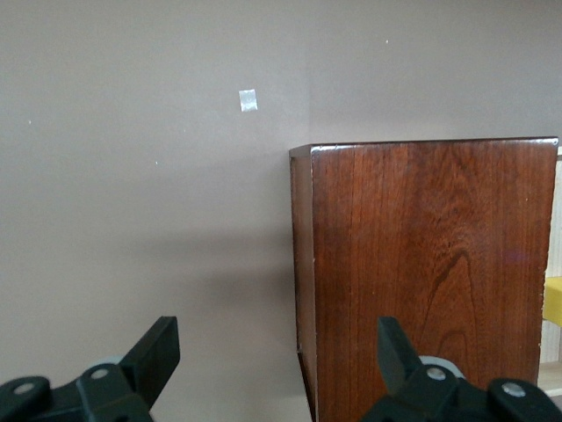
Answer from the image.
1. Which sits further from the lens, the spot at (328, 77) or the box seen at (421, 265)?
spot at (328, 77)
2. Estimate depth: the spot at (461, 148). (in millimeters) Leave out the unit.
337
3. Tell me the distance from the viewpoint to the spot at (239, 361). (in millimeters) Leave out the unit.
572
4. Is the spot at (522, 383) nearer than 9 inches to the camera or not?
yes
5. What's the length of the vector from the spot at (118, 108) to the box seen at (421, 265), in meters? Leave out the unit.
0.459
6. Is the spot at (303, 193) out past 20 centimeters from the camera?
yes
